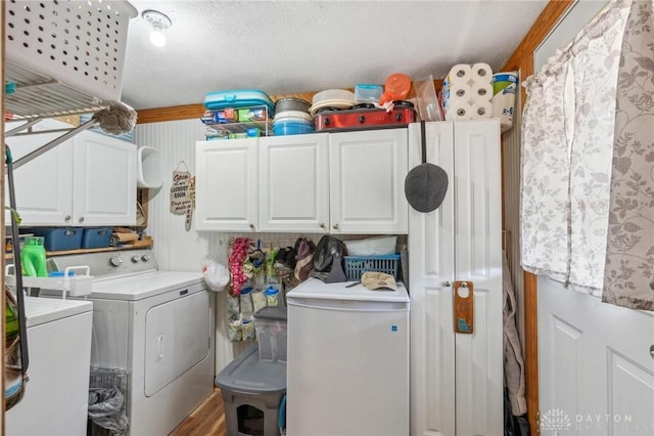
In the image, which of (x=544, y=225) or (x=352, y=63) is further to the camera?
(x=352, y=63)

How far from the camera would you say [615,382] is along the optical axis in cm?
102

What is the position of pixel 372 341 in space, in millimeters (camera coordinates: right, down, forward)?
(249, 674, 1571)

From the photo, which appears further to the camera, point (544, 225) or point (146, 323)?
point (146, 323)

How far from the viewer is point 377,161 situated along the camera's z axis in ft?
6.08

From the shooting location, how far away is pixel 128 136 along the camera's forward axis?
7.91ft

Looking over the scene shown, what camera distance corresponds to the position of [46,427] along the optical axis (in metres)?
1.25

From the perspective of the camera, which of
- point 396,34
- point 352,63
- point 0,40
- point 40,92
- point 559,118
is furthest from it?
point 352,63

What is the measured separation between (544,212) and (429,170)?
0.58m

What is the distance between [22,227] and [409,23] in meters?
2.62

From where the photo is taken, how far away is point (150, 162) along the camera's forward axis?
262cm

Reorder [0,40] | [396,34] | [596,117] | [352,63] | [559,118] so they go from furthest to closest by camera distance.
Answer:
1. [352,63]
2. [396,34]
3. [559,118]
4. [596,117]
5. [0,40]

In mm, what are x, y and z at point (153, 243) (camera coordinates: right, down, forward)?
(-1596, 231, 2646)

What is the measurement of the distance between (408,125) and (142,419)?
7.84 feet

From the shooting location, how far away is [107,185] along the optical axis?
86.2 inches

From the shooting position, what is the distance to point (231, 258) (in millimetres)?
2318

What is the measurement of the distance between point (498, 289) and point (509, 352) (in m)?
0.42

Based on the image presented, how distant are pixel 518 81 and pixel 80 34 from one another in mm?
2123

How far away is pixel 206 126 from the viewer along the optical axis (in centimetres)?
223

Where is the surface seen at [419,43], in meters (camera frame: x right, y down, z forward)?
(0.56, -1.05, 1.73)

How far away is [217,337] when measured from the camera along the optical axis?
2492 mm

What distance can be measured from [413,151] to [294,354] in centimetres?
139

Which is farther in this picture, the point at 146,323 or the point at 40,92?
the point at 146,323
